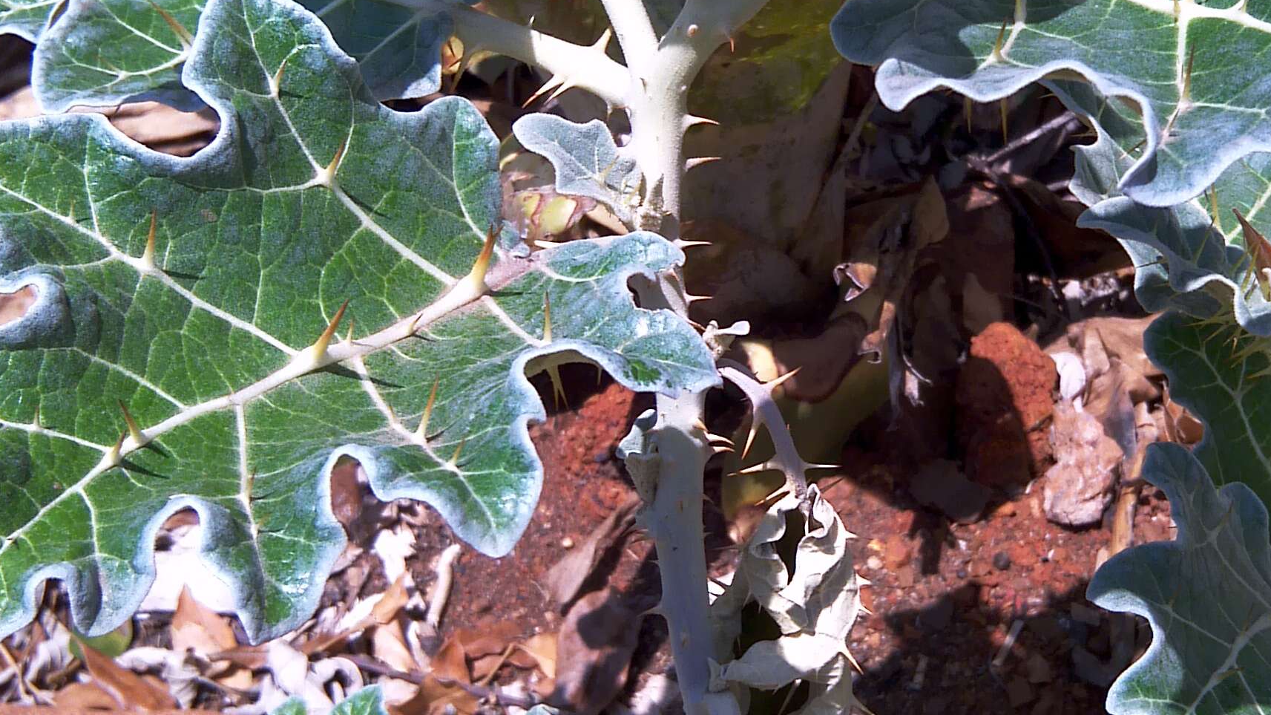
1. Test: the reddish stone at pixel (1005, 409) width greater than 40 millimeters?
no
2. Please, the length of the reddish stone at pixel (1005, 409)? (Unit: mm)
54 millimeters
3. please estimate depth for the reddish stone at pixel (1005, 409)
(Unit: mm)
736 millimeters
